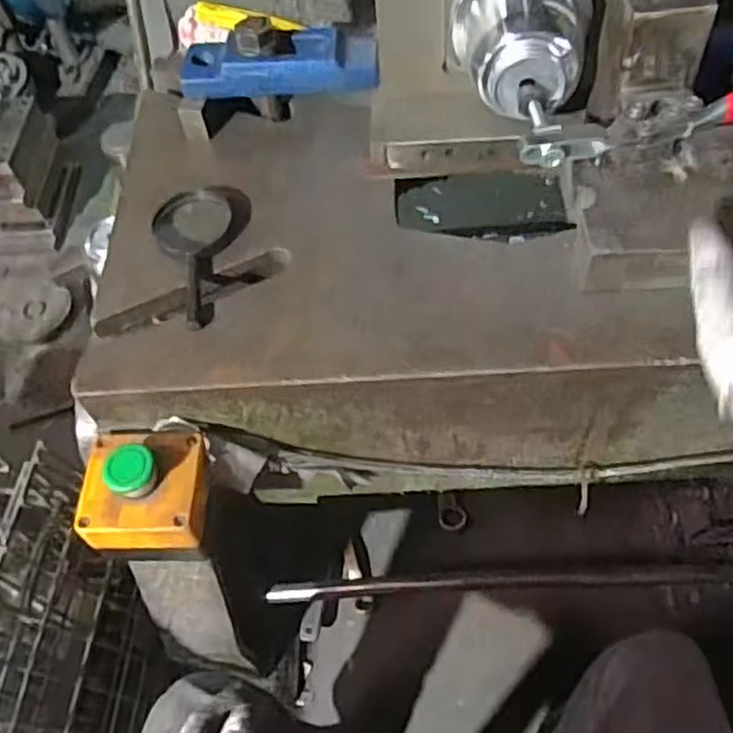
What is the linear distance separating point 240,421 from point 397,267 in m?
0.160

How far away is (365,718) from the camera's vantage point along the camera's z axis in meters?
1.052

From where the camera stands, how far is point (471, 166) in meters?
0.551

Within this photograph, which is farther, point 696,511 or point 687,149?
point 696,511

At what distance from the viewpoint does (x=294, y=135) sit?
0.603m

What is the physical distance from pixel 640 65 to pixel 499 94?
0.275 ft

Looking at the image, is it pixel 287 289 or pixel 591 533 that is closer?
pixel 287 289

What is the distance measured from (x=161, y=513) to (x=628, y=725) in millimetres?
415

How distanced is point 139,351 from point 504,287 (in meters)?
0.261

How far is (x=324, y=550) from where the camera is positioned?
111.2 cm

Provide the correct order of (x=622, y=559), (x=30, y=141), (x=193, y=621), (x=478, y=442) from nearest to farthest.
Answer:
(x=478, y=442)
(x=193, y=621)
(x=622, y=559)
(x=30, y=141)

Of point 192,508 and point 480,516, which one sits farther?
point 480,516

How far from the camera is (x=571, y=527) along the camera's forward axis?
1121 millimetres

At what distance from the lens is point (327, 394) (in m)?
0.488

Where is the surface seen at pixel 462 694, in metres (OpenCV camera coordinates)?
(0.144, 0.491, 1.063)

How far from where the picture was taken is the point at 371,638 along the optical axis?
43.70 inches

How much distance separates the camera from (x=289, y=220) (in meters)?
0.552

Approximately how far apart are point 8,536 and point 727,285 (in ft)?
2.320

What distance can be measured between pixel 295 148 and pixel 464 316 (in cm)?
22.1

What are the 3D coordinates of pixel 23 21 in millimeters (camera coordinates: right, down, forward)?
(-775, -779, 1607)

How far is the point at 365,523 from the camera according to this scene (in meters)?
1.201

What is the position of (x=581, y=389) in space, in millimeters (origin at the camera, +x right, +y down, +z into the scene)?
(147, 16, 486)

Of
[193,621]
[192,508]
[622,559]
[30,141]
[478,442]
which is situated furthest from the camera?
[30,141]
